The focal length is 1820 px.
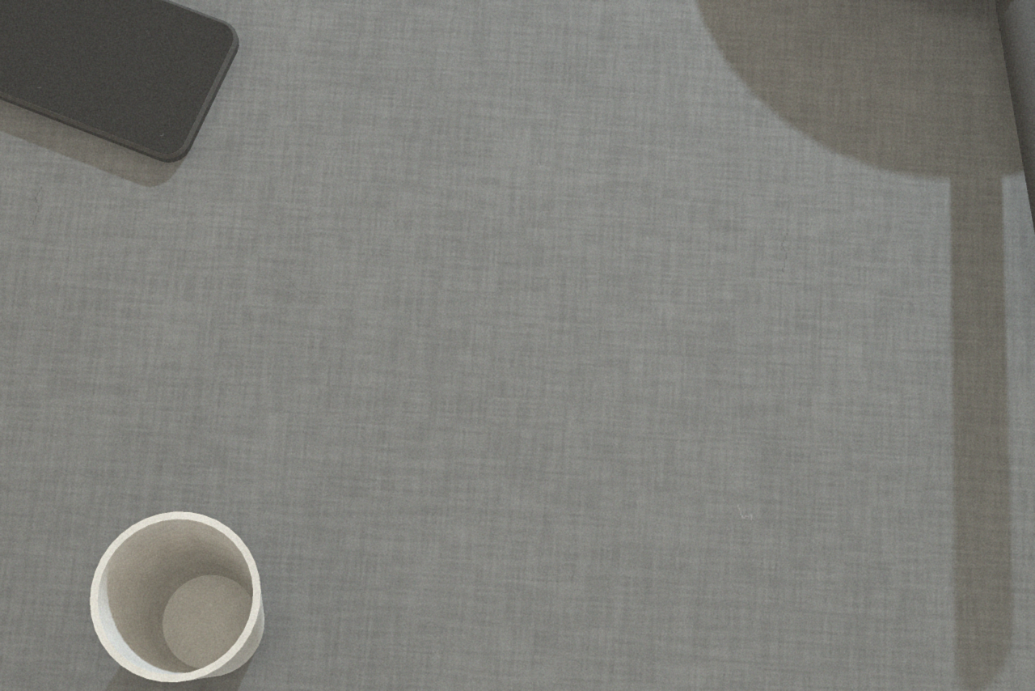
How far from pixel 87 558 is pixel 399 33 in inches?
11.49

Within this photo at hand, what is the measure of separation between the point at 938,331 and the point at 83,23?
1.426 feet

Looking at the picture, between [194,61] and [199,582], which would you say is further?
[194,61]

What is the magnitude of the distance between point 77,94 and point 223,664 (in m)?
0.305

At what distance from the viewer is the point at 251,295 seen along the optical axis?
0.856 meters

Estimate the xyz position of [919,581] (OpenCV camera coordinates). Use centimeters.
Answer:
(18.1, 10.6, 82.0)

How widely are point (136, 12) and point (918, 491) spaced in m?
0.437

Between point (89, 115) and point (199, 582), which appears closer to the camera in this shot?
point (199, 582)

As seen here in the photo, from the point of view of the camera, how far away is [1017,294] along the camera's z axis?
857mm

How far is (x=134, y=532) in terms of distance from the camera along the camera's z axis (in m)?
0.736

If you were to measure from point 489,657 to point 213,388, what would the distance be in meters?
0.178

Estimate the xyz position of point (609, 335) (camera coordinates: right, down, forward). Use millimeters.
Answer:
(43, -5, 851)

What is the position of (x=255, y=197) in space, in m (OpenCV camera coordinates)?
(-0.125, -0.071, 0.869)

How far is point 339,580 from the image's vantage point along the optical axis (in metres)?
0.820

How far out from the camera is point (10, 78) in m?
0.876

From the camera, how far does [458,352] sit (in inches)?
33.41

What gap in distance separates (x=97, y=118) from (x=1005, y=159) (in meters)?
0.435

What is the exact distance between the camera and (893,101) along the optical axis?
0.883 metres

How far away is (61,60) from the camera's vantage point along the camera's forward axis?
87.9 cm

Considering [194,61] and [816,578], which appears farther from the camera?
[194,61]

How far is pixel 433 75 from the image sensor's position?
34.87 inches
